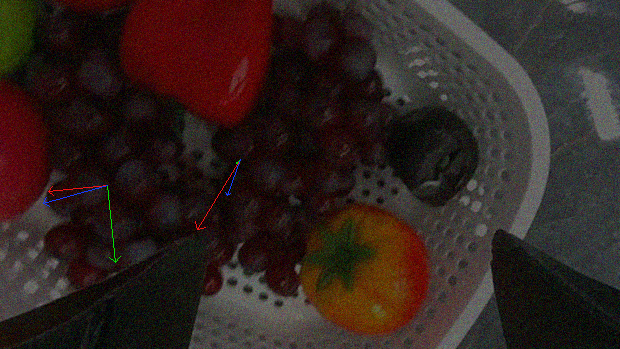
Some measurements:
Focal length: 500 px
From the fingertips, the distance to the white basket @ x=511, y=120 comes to 0.17 m.
